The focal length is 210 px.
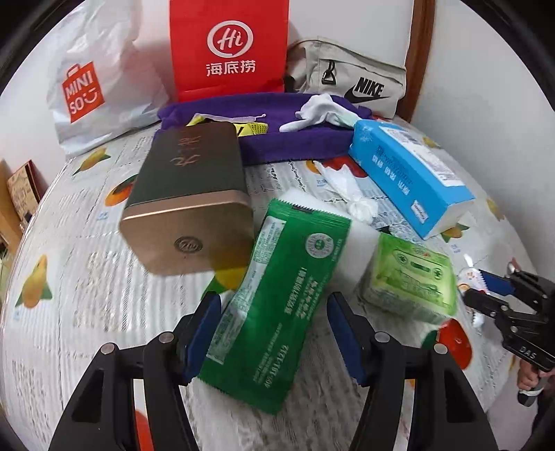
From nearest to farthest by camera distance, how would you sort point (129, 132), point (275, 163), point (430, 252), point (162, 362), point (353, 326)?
1. point (162, 362)
2. point (353, 326)
3. point (430, 252)
4. point (275, 163)
5. point (129, 132)

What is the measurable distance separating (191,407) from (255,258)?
0.101 metres

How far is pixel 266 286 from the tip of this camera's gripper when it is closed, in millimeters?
14

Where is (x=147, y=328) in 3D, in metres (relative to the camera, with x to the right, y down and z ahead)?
(-0.084, 0.058, 0.116)

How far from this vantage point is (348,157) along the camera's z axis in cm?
26.3

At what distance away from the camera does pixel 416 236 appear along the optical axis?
186mm

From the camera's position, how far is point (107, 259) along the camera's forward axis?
0.472 ft

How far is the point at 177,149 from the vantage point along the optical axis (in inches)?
5.42

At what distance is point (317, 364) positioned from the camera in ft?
0.373

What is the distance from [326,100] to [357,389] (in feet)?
1.165

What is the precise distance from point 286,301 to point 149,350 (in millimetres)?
76

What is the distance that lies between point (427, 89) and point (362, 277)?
30.59 inches

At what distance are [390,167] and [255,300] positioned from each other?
19.6cm

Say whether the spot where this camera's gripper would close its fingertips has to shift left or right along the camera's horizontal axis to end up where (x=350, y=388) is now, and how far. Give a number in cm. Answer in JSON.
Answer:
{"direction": "right", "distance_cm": 4.8}

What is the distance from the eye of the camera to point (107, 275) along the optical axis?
5.31 inches

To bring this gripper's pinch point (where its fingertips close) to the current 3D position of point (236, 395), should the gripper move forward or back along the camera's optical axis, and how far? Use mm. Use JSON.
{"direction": "back", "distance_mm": 33}

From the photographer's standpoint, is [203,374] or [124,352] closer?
[124,352]

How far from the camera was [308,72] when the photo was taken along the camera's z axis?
0.361 m

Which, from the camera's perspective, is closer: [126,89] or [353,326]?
[353,326]

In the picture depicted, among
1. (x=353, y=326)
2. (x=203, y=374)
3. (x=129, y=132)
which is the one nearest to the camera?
(x=353, y=326)

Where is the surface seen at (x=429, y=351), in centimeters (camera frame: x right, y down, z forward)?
(6.4, 4.5, 6.1)

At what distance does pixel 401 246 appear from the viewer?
13.9cm

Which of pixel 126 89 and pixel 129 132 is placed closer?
pixel 126 89

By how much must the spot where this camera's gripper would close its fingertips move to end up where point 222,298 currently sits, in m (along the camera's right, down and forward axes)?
(-0.034, 0.004, 0.006)

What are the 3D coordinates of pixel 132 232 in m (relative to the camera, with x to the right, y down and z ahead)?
(-0.081, -0.005, 0.103)

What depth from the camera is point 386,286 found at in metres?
0.122

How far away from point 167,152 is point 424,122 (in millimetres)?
803
